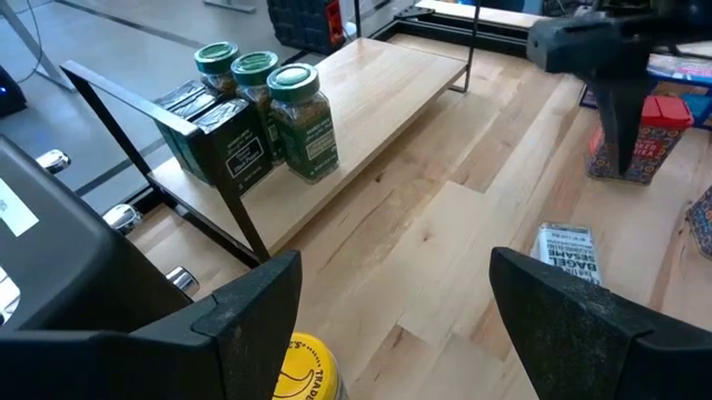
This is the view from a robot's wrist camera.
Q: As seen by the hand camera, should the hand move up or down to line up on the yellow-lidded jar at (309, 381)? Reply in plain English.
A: In the picture, down.
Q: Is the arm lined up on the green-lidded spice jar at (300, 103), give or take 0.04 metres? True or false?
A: False
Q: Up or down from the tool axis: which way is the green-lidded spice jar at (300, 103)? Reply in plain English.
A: Shift up.
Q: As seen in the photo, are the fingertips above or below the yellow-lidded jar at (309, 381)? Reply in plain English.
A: In the photo, the fingertips are above the yellow-lidded jar at (309, 381).
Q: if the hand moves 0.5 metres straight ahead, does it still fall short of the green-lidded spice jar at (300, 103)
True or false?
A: False
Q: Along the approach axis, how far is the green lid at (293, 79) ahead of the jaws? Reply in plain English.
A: Approx. 0.23 metres.
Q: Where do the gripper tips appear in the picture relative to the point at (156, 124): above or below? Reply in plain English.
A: In the picture, the gripper tips are below the point at (156, 124).
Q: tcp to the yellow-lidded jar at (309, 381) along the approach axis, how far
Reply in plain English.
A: Approx. 0.04 metres.
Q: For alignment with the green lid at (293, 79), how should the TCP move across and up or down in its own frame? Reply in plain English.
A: The gripper should go 0.07 metres to the left and 0.05 metres up.
